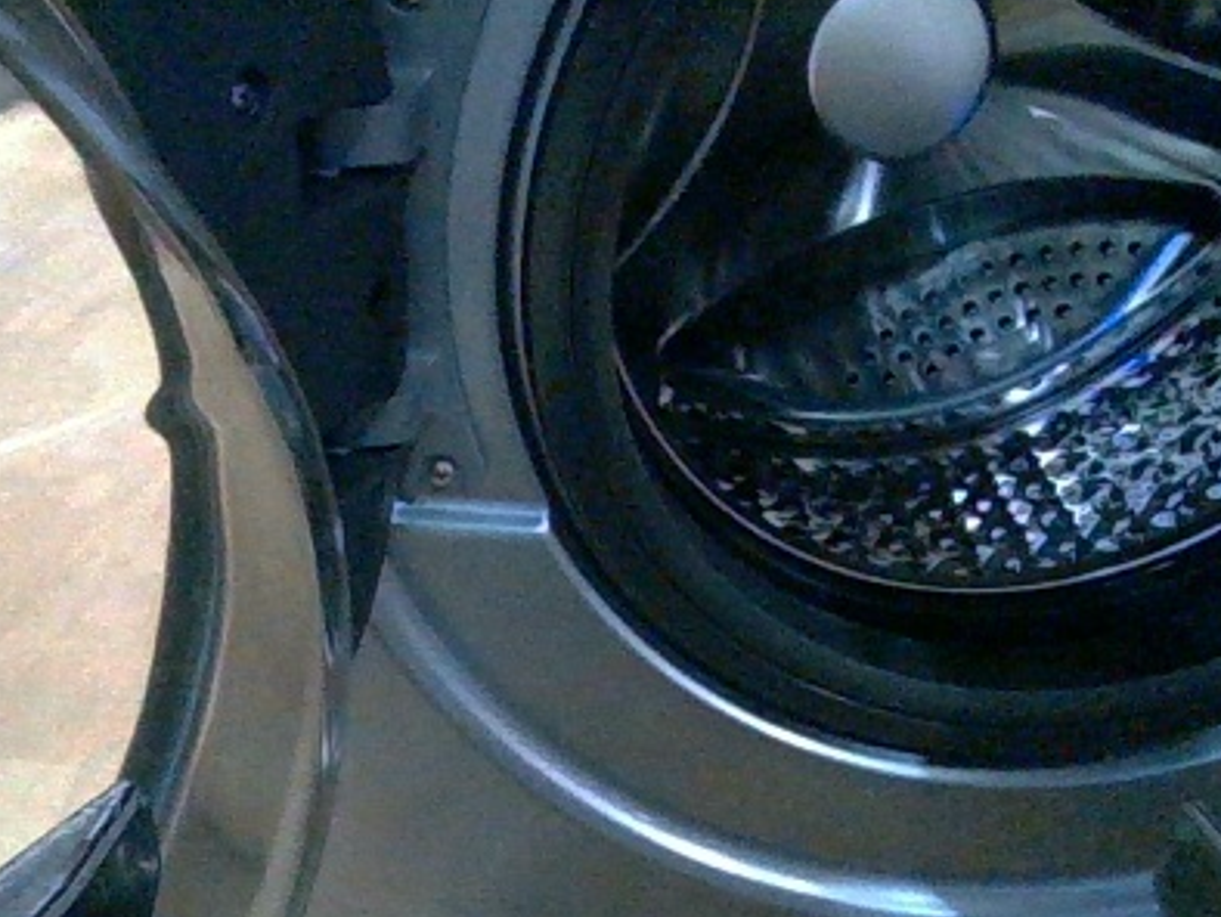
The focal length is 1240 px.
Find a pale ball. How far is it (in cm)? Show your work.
Location: (903, 57)
Edges: (807, 65), (990, 65)
Size in pixels = 990 − 807 = 183 px
True size ≈ 10.9 cm
Depth = focal length × true size / size in pixels = 1240 × 10.9 / 183 = 73.9 cm
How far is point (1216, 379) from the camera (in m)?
0.728
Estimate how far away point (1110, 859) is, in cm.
49.9
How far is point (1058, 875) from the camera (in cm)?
50.5
